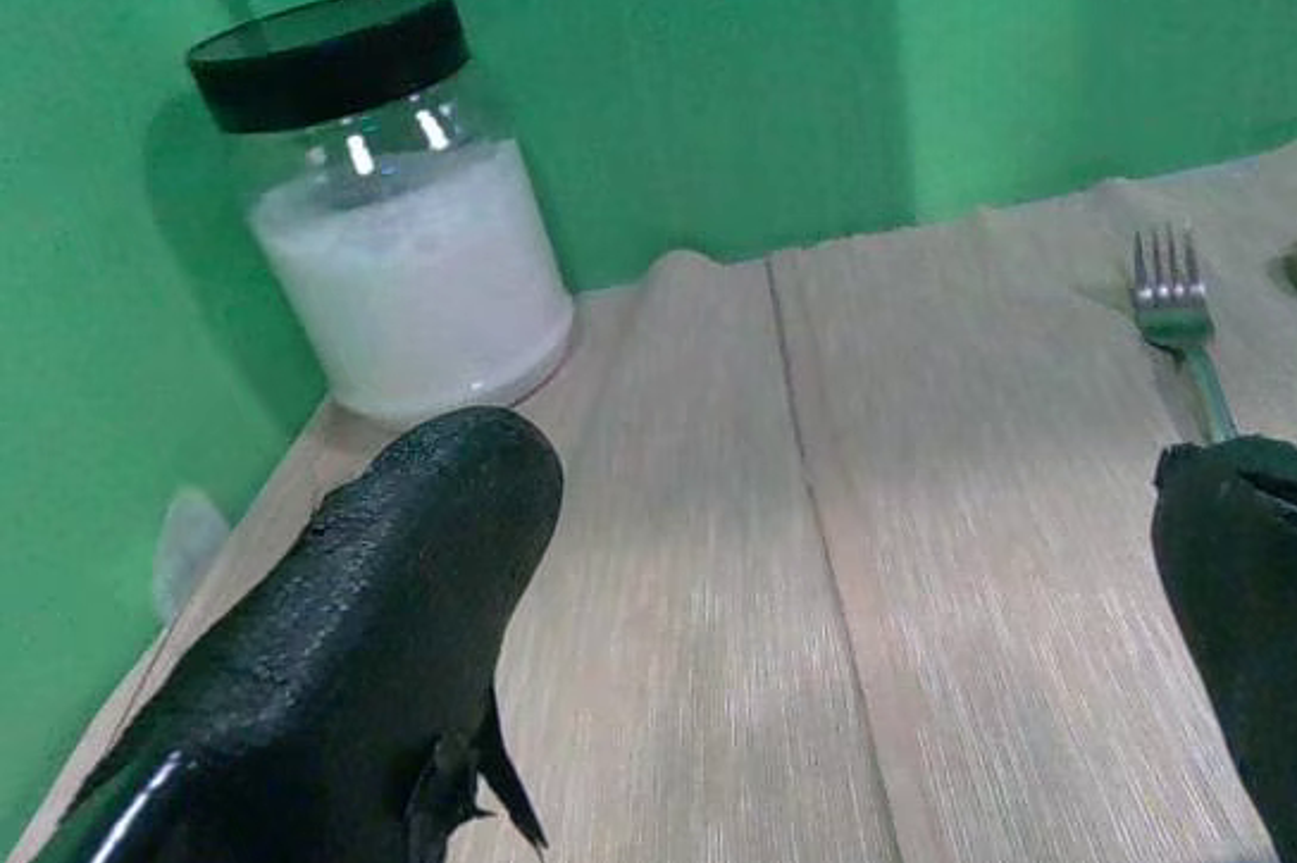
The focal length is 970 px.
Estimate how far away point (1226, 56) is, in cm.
44.8
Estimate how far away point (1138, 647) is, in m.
0.261
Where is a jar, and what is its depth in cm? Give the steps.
Position in the image: (389, 203)
Edge pixels: (265, 256), (523, 157)
Apparent span = √((523 - 265)² + (256 - 157)²) = 276 px
True span ≈ 10.8 cm
Distance from the camera = focal length × true span / apparent span = 970 × 10.8 / 276 = 38.0 cm
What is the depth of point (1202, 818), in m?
0.220
